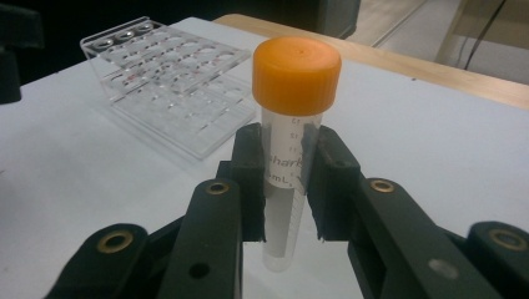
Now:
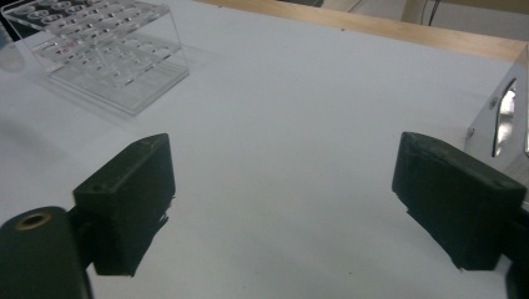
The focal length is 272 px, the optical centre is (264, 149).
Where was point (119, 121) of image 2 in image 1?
[185, 165]
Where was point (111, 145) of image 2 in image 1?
[178, 193]
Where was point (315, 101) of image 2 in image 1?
[397, 163]
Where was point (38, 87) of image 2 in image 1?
[100, 117]
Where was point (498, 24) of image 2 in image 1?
out of view
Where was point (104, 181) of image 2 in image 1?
on the gripper
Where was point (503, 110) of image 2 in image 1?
out of view
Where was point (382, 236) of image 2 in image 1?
out of view
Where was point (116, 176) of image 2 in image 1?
on the gripper
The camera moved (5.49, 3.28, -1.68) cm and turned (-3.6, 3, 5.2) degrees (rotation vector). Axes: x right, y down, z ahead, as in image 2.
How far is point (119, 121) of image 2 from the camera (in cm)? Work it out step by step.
Same point in image 1: (185, 165)
Lens distortion: small
Corrected for the turn = (185, 165) rotated by (3.6, -3, -5.2) degrees = (171, 156)
Shift in x = 171 - 119 = 52 px
Pixels from centre = 171 - 264 = -93 px
Depth = (focal length × move right - pixels from centre × move ahead) / shift = (272 × 5.49 - (-93) × (-1.68)) / 52 = (1493.28 - 156.24) / 52 = 1337.04 / 52 = 25.7 cm
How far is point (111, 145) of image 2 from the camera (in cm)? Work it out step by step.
Same point in image 1: (178, 193)
Lens distortion: small
Corrected for the turn = (178, 193) rotated by (3.6, -3, -5.2) degrees = (167, 185)
Shift in x = 167 - 111 = 56 px
Pixels from centre = 167 - 264 = -97 px
Depth = (focal length × move right - pixels from centre × move ahead) / shift = (272 × 5.49 - (-97) × (-1.68)) / 56 = (1493.28 - 162.96) / 56 = 1330.32 / 56 = 23.8 cm
